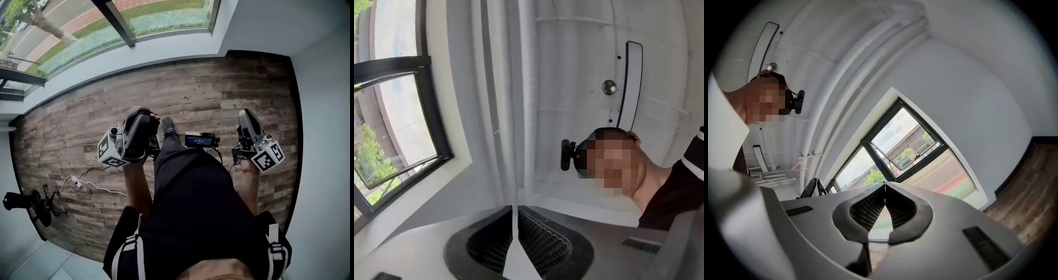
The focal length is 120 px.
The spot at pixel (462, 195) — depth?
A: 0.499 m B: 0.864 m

B: 0.864 m

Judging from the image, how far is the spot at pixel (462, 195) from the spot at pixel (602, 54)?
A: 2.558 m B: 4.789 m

A: 2.558 m

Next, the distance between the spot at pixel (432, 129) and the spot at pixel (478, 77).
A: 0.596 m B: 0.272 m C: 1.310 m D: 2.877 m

A: 0.596 m

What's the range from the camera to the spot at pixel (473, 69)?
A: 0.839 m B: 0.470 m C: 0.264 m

A: 0.839 m

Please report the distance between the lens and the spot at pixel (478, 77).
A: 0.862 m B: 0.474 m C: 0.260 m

A: 0.862 m

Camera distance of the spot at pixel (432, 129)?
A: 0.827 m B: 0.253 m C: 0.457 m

A: 0.827 m

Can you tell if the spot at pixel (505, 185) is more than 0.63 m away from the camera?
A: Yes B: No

A: Yes

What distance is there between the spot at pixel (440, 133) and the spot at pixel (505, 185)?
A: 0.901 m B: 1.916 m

A: 0.901 m

